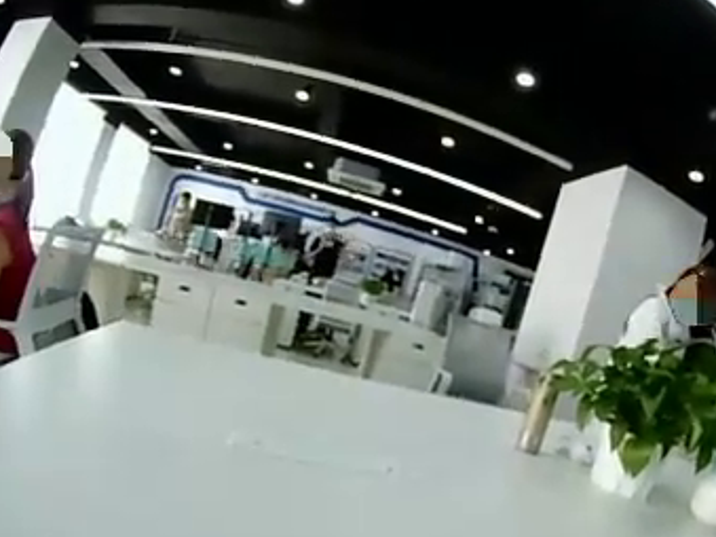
Measure the straight-line distance from the surface at [446, 125] to the point near [300, 447].
Answer: Estimated: 366.6 cm.
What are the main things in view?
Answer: White tables, potted plants, chairs, people, pillars, ceiling lights
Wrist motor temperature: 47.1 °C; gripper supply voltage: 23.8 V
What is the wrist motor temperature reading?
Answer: 47.1 °C
Let me know how far beyond the potted plant near [653, 400] the surface at [446, 125] sits along the viewing direction.
Answer: Roughly 327.3 cm.
Along the viewing direction, how far away is the tan bottle near [539, 421]?
Answer: It's 84.3 cm away.
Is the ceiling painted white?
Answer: No, the ceiling is black.
Please tell me the depth of the surface at [370, 214] as seen from the camera.
Answer: Roughly 544.4 cm from the viewpoint.
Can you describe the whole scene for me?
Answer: This is a bright, open office seen at a tilt, with a mostly bare white table in the foreground and a leafy plant in a white pot on its right side. Behind it are more white desks with drawers, office chairs and a few people. The ceiling is black with long strip lights and round spotlights.
